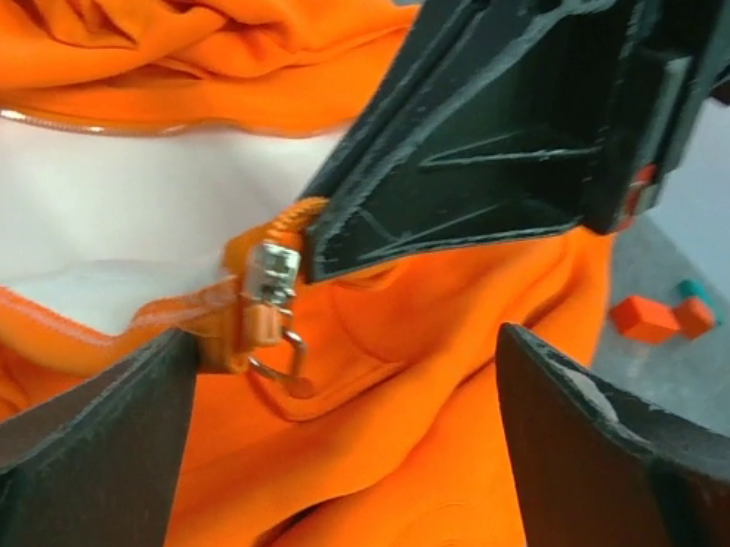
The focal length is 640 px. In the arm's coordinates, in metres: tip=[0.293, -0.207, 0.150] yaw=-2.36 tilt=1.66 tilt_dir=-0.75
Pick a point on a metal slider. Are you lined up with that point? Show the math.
Metal slider: pixel (275, 260)
Where the gripper would land if it went straight down: (194, 511)
Error right in the image ~ -0.023 m (as if seen from straight overhead; perspective puts the point's pixel right of the landing spot)
Error up in the image ~ 0.006 m
Image right, in the arm's axes = (cos(yaw), sin(yaw)) = (cos(-2.36), sin(-2.36)) = (-0.710, -0.704)
Image up, in the arm's axes = (-sin(yaw), cos(yaw)) = (0.704, -0.710)
Move = error right * image right + error up * image up = -0.023 * (-0.710, -0.704) + 0.006 * (0.704, -0.710) = (0.021, 0.012) m
Goal = tip + move = (0.293, -0.207) + (0.021, 0.012) = (0.314, -0.195) m
Length of the move = sqrt(0.021**2 + 0.012**2) = 0.024 m
Lined up (within 0.02 m)? 0.024 >= 0.02, so no
